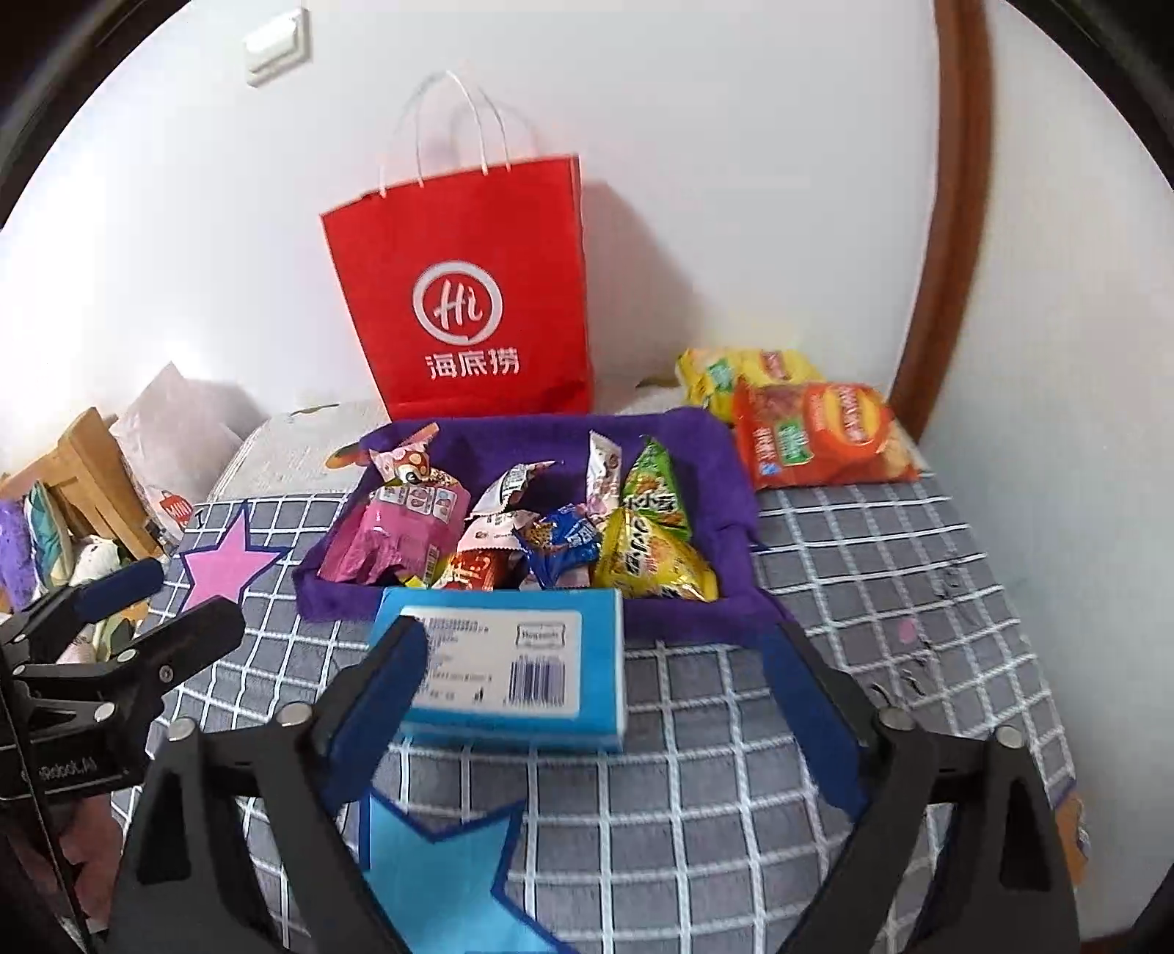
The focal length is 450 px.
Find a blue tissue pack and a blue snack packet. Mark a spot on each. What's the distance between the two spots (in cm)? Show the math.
Blue tissue pack: pixel (523, 671), depth ≈ 23.2 cm
Blue snack packet: pixel (560, 541), depth ≈ 31.2 cm
Difference across the image ≈ 6.6 cm
Depth difference = 31.2 - 23.2 = 8.0 cm
Straight-line distance = sqrt(difference across the image^2 + depth difference^2) = sqrt(6.6^2 + 8.0^2) = 10.4 cm
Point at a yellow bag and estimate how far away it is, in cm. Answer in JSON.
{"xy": [706, 372], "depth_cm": 45.5}
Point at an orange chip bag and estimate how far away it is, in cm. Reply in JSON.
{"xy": [800, 435], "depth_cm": 38.4}
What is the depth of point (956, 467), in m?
0.491
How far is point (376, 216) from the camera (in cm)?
29.5
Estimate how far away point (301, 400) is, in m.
0.545
